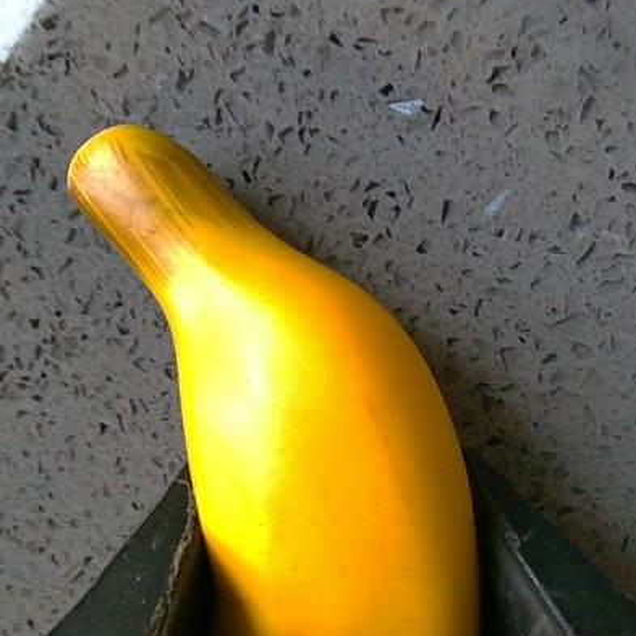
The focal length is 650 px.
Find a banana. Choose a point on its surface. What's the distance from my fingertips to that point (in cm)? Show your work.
Where the fingertips would meet: pixel (336, 471), depth: about 10.0 cm
Banana: pixel (334, 497), depth: about 7.2 cm
Forward = object depth - fingertip depth = 7.2 - 10.0 = -2.8 cm
Right of the fingertips: about -0.2 cm
Down from the fingertips: about -0.3 cm
Straight-line distance = sqrt(forward^2 + right^2 + down^2) = sqrt((-2.8)^2 + (-0.2)^2 + (-0.3)^2) = 2.8 cm
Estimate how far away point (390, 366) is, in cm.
7.8
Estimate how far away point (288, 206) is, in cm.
10.3
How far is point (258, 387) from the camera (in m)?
0.076
